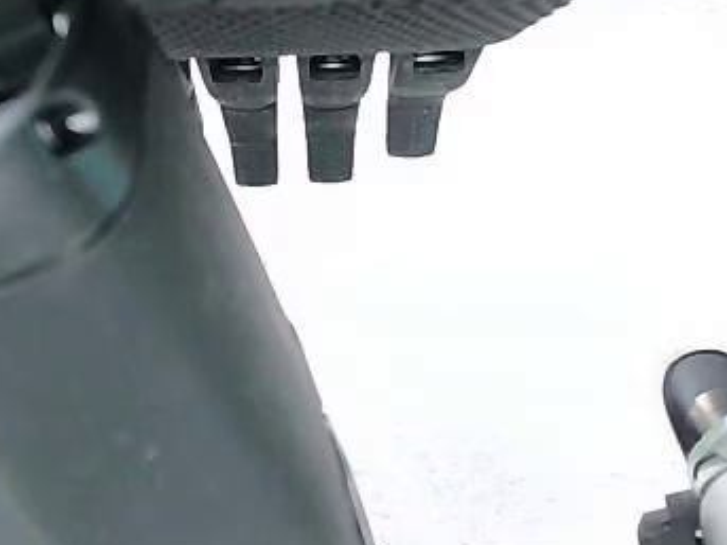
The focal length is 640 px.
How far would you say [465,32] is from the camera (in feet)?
0.262

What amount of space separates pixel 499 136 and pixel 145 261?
0.549m

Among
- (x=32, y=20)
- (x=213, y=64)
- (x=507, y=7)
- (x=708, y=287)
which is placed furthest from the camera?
(x=708, y=287)

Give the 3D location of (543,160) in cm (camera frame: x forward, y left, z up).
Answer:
(56.6, -14.8, 9.6)

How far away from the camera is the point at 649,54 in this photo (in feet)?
1.792

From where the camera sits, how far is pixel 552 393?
1.833 feet

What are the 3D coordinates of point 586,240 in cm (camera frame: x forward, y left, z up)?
(55.4, -17.5, 2.8)

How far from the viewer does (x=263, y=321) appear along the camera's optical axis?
7.7 cm

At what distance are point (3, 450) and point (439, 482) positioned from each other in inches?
21.74

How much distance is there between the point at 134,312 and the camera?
60mm

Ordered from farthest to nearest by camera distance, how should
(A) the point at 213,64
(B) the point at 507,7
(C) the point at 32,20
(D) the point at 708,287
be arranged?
(D) the point at 708,287 → (A) the point at 213,64 → (B) the point at 507,7 → (C) the point at 32,20

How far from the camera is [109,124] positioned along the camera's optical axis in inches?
2.08

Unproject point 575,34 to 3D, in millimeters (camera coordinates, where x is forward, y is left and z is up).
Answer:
(564, -174, 201)

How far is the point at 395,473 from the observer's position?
1.942 feet

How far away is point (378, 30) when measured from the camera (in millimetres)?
77

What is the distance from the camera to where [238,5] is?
0.066m

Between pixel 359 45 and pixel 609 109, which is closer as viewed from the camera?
pixel 359 45

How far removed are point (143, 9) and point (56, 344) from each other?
0.035 metres

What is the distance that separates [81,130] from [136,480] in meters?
0.041

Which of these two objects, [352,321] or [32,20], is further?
[352,321]

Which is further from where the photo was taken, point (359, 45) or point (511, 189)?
point (511, 189)
